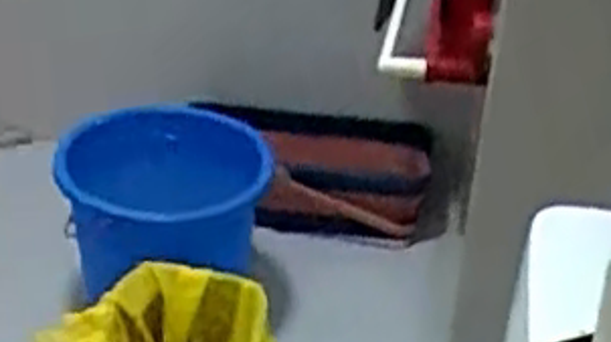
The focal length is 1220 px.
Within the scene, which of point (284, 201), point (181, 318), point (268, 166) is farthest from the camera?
point (284, 201)

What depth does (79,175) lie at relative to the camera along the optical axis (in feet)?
5.92

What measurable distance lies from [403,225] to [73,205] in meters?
0.63

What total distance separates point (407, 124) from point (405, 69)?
0.24m

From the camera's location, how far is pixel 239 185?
1.84 meters

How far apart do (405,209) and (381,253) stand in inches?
3.66

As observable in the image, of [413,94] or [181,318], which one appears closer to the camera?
[181,318]

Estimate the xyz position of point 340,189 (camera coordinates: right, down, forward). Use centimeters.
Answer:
(6.3, 3.2, 216.3)

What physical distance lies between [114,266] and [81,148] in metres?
0.23

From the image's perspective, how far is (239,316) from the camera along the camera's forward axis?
62.30 inches

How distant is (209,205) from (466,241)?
0.42 metres

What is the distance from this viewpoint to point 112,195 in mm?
1805

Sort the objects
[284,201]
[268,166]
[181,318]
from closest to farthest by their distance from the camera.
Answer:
[181,318], [268,166], [284,201]

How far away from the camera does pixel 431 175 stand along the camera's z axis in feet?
6.99

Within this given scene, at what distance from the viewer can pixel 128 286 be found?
1.70 metres

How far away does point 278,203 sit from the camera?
216.7cm

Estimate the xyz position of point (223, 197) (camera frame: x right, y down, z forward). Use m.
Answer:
(-0.125, 0.040, 1.865)

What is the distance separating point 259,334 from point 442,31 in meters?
0.73

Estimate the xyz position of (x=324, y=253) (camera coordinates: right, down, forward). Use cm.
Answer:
(3.5, 15.2, 223.2)

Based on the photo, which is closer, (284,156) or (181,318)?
(181,318)

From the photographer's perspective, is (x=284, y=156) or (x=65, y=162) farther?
(x=284, y=156)

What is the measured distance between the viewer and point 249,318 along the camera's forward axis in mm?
1559

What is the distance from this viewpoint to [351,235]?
222.2cm
